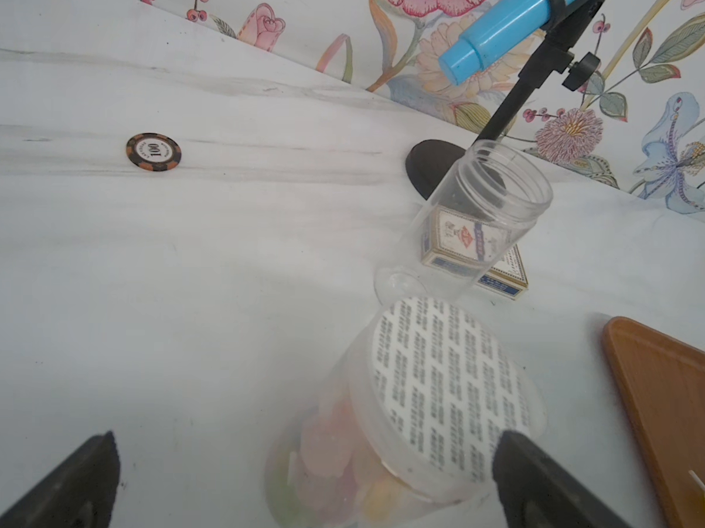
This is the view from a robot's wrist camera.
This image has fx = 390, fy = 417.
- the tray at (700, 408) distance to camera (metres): 0.366
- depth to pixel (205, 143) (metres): 0.317
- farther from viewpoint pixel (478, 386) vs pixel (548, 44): pixel (548, 44)
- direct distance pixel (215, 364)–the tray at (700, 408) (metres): 0.392
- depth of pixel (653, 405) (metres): 0.343
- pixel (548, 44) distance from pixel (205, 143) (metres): 0.293
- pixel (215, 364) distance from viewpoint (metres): 0.217
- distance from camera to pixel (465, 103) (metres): 0.555
